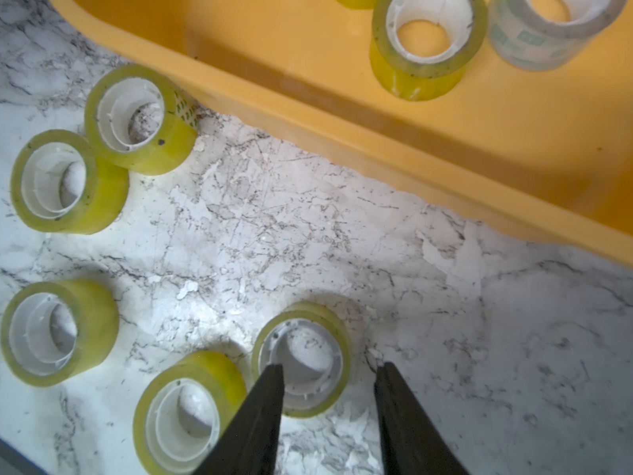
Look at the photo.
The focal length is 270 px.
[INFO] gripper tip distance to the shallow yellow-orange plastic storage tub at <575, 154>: 14 cm.
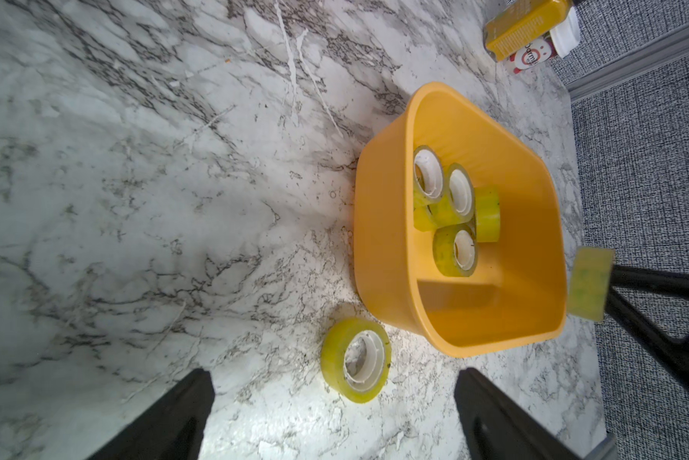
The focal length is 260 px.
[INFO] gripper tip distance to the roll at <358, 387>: 8 cm.
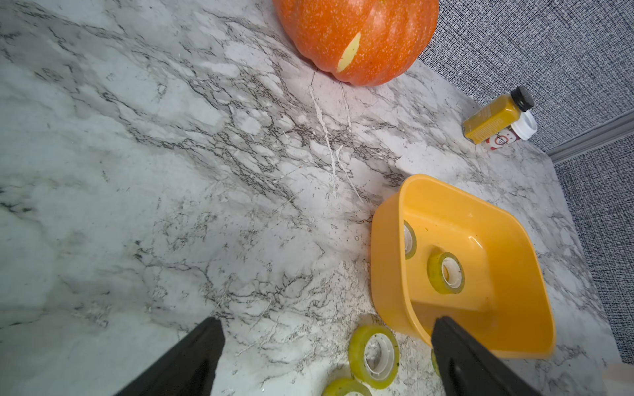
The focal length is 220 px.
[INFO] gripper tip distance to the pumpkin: 27 cm.
